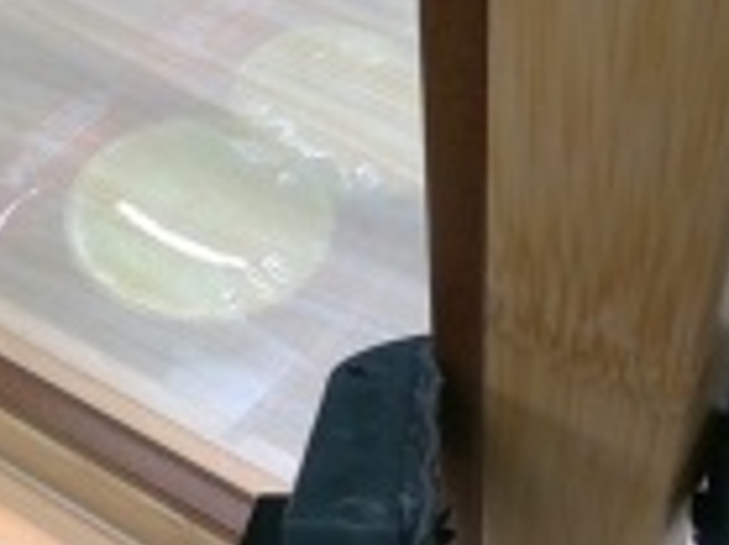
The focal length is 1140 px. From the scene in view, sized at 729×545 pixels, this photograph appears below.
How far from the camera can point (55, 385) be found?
0.598 ft

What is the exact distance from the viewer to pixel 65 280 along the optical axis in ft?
1.058

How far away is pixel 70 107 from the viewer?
14.71 inches

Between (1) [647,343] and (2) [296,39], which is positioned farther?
(2) [296,39]

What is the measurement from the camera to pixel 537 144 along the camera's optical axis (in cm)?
7.1

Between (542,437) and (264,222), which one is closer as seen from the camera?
(542,437)

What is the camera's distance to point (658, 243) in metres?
0.072

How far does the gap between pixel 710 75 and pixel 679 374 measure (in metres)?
0.024

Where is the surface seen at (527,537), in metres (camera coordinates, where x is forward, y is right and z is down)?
(0.098, 0.014, 0.023)

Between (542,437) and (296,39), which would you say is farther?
(296,39)

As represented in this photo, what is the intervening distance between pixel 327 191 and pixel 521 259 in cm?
26.1

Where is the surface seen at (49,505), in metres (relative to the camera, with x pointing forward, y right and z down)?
(0.185, -0.050, 0.038)

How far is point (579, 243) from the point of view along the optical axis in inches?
2.95

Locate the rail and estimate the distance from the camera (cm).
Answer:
(574, 516), 9.3 cm

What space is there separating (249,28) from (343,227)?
101mm

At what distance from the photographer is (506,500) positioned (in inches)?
3.79

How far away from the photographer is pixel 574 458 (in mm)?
89

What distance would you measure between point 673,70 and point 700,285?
1.6 cm
